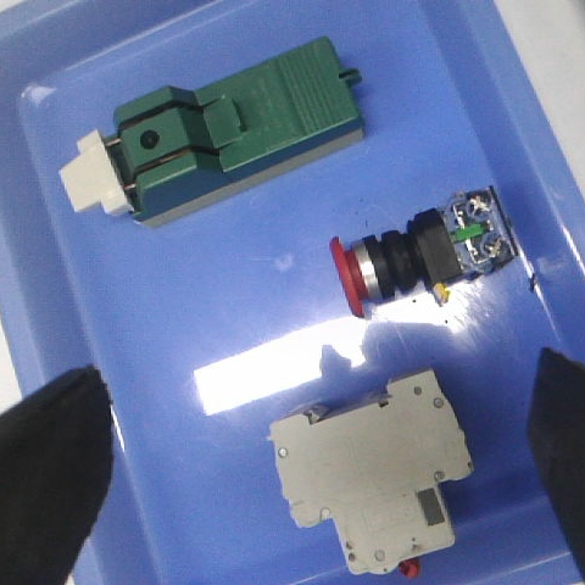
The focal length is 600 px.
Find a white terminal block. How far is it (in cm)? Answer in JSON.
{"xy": [374, 471], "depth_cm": 24.2}
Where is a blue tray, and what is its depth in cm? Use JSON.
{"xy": [50, 317], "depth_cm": 29.2}
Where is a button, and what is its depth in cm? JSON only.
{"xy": [416, 252], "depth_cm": 25.6}
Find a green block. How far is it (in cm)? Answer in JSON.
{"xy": [233, 121], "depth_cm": 27.3}
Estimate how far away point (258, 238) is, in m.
0.298
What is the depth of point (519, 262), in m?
0.279
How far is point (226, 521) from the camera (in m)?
0.284
